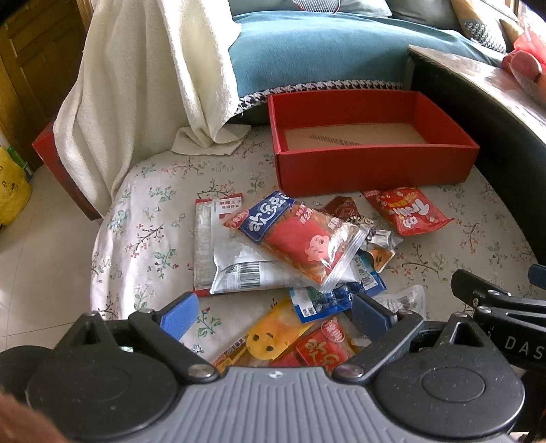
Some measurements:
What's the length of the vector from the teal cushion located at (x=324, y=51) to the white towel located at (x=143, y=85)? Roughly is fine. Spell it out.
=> two hundred ninety-five millimetres
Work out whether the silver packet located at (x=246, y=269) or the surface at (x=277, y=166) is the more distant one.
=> the surface at (x=277, y=166)
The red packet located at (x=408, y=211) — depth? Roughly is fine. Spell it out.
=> two hundred sixty-four millimetres
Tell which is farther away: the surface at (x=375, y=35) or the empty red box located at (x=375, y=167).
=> the surface at (x=375, y=35)
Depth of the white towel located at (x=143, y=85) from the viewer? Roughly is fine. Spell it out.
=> three hundred three millimetres
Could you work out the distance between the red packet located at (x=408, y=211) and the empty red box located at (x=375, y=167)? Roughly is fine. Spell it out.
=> sixty-five millimetres
